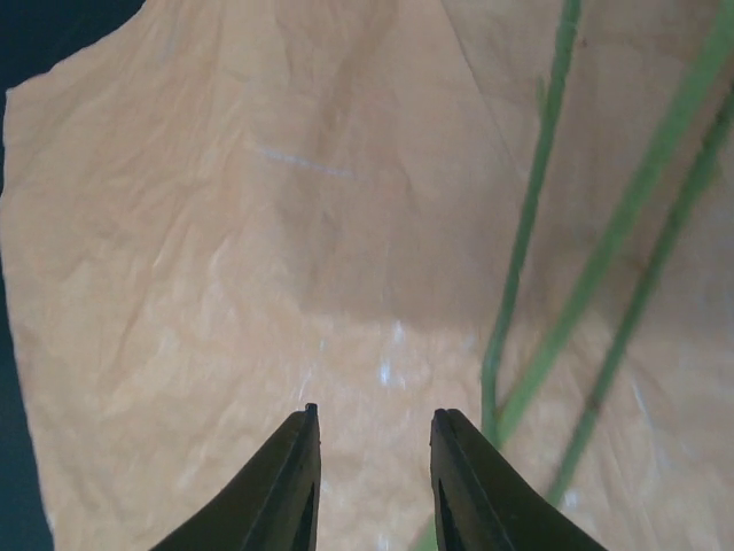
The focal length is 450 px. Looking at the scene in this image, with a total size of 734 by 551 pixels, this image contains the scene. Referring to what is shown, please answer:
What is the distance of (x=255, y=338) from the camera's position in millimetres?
187

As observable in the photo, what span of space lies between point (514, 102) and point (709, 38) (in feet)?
0.204

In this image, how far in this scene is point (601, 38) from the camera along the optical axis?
15.8 centimetres

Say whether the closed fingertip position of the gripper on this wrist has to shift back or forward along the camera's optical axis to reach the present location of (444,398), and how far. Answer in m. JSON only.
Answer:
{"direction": "forward", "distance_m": 0.069}

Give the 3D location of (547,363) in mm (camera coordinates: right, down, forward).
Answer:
(63, 29, 152)

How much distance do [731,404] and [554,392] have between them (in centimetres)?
5.0

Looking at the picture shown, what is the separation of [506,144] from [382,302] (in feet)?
0.243

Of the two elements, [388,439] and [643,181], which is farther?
[388,439]

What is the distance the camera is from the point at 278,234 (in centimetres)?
17.4

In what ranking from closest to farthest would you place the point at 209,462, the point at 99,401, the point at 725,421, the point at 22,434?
the point at 725,421 < the point at 209,462 < the point at 99,401 < the point at 22,434

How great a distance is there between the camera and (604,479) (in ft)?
0.475

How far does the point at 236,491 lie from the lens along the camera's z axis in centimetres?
6.0

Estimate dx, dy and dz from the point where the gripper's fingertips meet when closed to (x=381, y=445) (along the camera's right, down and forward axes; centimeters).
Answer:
(0.5, 3.2, 7.8)

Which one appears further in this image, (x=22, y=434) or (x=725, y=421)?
(x=22, y=434)

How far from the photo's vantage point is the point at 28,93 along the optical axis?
267 mm

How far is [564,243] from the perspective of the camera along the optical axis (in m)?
0.154

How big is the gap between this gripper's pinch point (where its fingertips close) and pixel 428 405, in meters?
0.075

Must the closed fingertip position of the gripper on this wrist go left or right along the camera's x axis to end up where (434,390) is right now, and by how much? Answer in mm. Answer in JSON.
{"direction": "right", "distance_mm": 24}

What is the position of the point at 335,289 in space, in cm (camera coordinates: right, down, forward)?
(-1.0, 0.5, 17.2)

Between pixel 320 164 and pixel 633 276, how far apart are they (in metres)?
0.118

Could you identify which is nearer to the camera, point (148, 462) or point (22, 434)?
point (148, 462)

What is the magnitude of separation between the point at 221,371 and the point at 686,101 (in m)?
0.203

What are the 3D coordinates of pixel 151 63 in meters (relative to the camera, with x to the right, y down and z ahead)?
(-0.107, -0.109, 0.227)

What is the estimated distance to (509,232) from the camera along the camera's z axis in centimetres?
16.1

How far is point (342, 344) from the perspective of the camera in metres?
0.173

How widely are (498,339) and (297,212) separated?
0.289ft

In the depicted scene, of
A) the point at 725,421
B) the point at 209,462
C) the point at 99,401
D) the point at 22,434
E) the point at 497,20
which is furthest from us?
the point at 22,434
